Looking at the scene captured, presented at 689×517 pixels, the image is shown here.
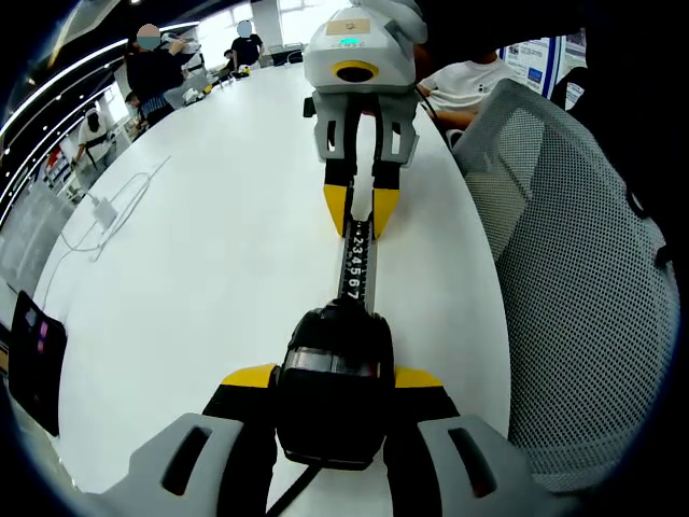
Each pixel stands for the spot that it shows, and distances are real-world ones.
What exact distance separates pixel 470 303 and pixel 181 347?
0.26 meters

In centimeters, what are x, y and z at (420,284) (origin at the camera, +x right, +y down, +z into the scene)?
(6.9, 1.9, 18.6)

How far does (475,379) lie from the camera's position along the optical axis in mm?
139

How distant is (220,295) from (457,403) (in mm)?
219

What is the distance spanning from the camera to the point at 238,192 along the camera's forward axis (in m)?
0.27

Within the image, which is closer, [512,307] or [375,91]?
[375,91]

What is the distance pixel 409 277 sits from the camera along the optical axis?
0.19 m

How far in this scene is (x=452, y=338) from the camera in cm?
15.9

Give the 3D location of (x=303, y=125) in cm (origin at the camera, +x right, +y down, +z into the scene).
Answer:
(-7.0, -26.2, 37.8)

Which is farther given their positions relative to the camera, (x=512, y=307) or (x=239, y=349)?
(x=512, y=307)

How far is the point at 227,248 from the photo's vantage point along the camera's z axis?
0.718 ft

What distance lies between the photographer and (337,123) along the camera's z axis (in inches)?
6.69

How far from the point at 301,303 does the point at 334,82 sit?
17.4 centimetres

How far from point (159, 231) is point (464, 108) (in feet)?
3.44

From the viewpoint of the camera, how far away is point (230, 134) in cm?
39.9

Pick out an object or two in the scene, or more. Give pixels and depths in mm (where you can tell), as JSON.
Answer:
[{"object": "black tape measure case", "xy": [336, 377]}, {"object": "mesh chair", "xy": [581, 270]}, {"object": "blade", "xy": [355, 264], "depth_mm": 191}]

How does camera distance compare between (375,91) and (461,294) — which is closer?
(375,91)

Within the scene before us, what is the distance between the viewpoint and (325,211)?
238mm
